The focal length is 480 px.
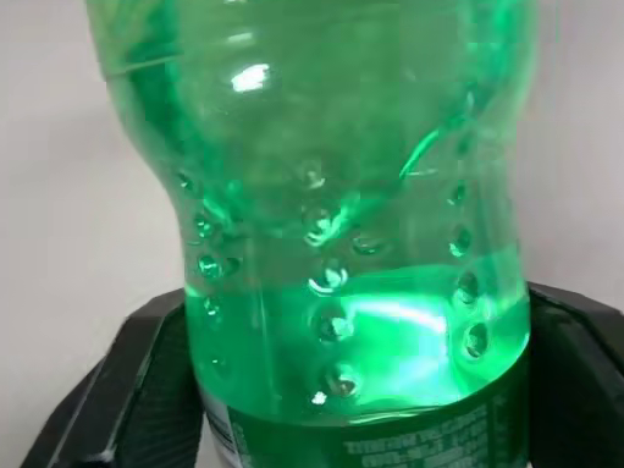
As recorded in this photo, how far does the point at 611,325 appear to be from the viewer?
6.7 centimetres

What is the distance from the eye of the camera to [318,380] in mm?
61

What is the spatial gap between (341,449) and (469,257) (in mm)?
31

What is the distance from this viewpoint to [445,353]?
62mm

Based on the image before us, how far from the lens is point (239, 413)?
64 mm

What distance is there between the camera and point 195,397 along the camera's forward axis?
0.074 m

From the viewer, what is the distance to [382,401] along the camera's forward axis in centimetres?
6.0

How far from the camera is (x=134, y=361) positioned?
0.213 ft

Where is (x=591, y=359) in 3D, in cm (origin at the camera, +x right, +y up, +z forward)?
(3.7, -1.7, 6.3)

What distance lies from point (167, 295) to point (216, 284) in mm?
17

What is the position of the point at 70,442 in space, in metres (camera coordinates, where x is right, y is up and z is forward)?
(-0.029, -0.025, 0.056)

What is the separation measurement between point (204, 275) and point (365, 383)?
0.027 m

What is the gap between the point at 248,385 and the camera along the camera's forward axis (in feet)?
0.210

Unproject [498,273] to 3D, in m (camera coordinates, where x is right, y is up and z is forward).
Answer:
(0.027, -0.006, 0.068)

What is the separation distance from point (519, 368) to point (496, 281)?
0.013 metres

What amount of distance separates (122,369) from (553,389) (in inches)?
2.39

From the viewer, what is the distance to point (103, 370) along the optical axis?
0.209 ft
